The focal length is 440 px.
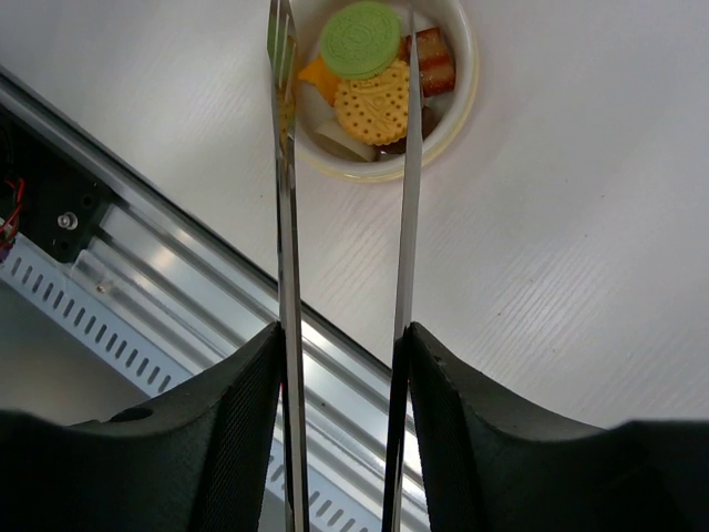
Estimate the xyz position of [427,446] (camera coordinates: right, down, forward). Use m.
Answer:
(0.018, 0.043, 0.105)

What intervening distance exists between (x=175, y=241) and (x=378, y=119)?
0.174 metres

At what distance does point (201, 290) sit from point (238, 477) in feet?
0.816

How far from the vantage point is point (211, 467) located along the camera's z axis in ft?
0.224

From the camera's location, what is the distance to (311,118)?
0.855 ft

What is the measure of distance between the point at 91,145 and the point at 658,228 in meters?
0.388

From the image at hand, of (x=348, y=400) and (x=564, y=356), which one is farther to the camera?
(x=348, y=400)

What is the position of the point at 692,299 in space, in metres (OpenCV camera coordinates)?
(0.204, 0.018, 0.259)

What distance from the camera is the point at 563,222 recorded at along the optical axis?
266 mm

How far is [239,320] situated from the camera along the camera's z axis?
31.4cm

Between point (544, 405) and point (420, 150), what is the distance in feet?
0.609

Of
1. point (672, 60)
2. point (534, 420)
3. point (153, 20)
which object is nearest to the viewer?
point (534, 420)

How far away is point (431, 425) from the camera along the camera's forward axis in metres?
0.100

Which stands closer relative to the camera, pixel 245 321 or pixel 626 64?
pixel 626 64

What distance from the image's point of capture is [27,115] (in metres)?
0.318

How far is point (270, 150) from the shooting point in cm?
29.3

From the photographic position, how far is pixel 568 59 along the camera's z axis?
25.2 cm

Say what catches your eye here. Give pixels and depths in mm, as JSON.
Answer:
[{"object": "lunch box", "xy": [470, 78], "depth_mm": 212}, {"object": "orange cracker", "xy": [372, 109], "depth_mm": 235}, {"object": "green disc", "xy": [360, 40], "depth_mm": 228}, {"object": "aluminium rail", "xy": [166, 278], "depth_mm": 320}]
